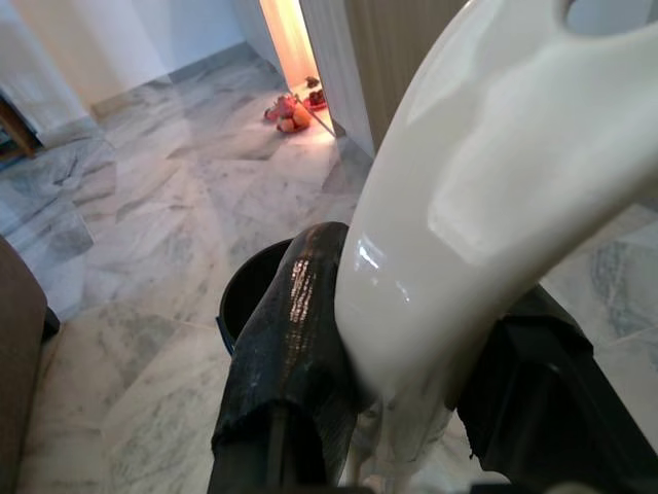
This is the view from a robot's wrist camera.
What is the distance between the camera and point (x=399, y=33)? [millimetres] 1076 mm.
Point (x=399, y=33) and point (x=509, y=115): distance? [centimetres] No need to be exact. 115 cm.
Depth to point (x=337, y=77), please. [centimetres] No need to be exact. 129 cm.
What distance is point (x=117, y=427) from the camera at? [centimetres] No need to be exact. 95 cm.
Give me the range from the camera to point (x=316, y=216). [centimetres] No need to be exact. 130 cm.
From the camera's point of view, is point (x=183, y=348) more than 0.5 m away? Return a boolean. True
